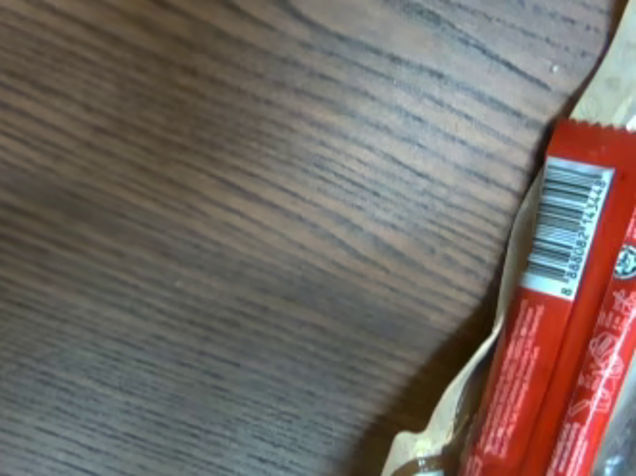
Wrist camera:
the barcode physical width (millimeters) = 13
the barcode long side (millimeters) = 32
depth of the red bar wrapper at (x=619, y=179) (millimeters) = 145
